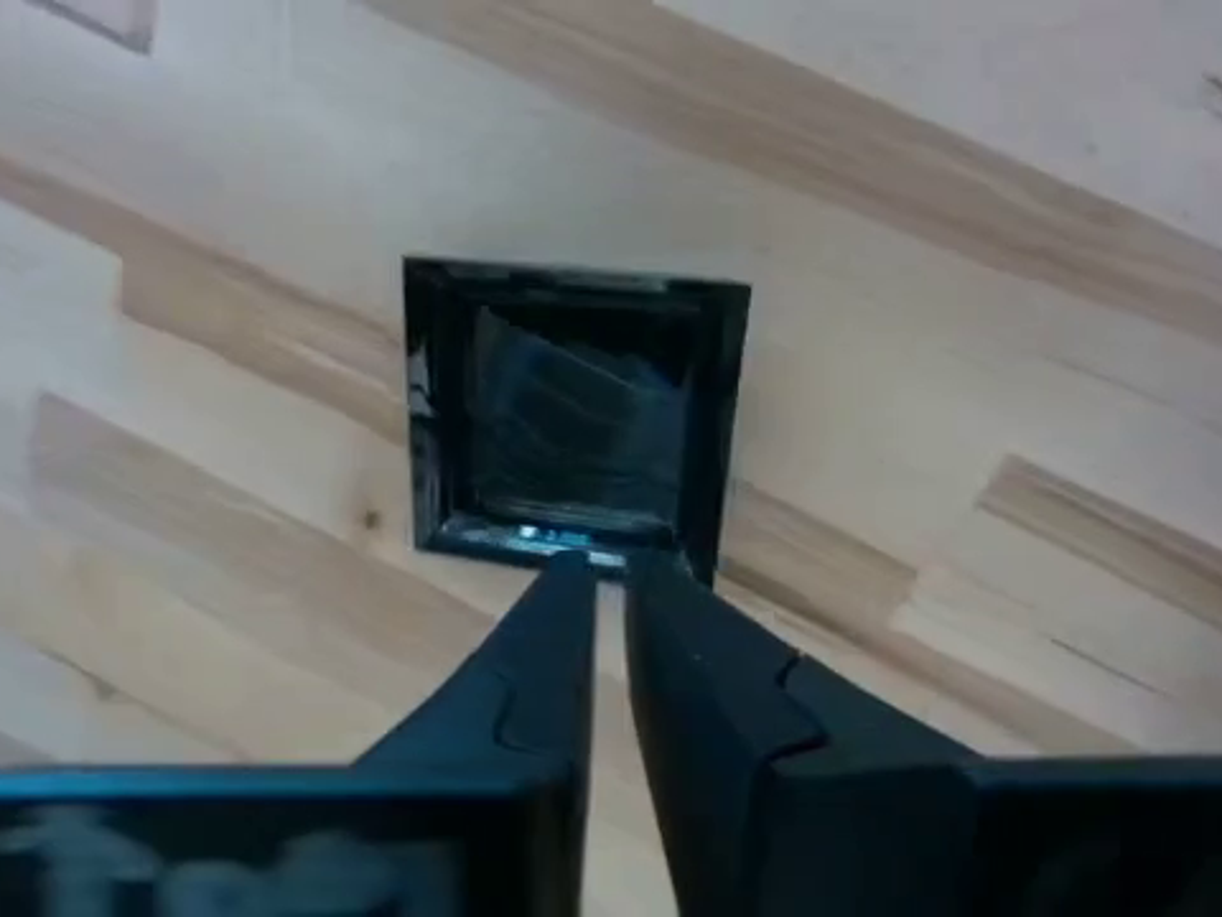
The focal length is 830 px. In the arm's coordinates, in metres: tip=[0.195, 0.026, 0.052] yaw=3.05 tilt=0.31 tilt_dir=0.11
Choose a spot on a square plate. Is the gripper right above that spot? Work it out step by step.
Square plate: pixel (574, 411)
Going straight down, the gripper lands at: (692, 428)
Offset right in the image ≈ -0.023 m
Offset up in the image ≈ 0.001 m
Image right, in the arm's axes = (cos(yaw), sin(yaw)) = (cos(3.05), sin(3.05)) = (-0.996, 0.091)
Image up, in the arm's axes = (-sin(yaw), cos(yaw)) = (-0.091, -0.996)
Move = offset right × image right + offset up × image up = -0.023 × (-0.996, 0.091) + 0.001 × (-0.091, -0.996) = (0.023, -0.003) m
Goal = tip + move = (0.195, 0.026) + (0.023, -0.003) = (0.218, 0.023) m
Length of the move = √(0.023² + (-0.003)²) = 0.023 m
Lined up (within 0.02 m)? 0.023 ≥ 0.02, so no
